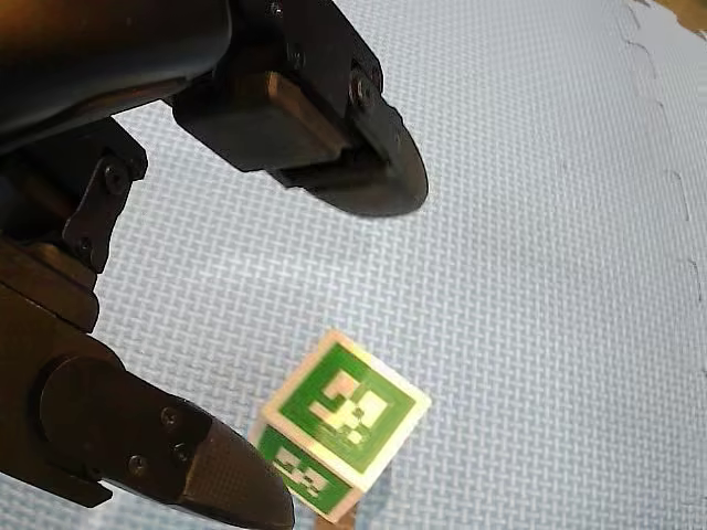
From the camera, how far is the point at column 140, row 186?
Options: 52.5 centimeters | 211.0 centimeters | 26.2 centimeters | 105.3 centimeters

26.2 centimeters

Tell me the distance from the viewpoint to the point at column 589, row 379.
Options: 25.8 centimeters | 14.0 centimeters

25.8 centimeters

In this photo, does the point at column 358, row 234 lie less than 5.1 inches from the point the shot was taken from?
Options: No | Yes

No

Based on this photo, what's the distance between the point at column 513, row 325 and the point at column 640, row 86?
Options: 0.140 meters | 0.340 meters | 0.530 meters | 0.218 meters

0.218 meters

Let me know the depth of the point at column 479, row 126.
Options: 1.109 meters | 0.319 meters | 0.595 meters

0.319 meters

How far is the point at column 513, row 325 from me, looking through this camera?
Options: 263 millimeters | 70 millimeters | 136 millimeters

263 millimeters

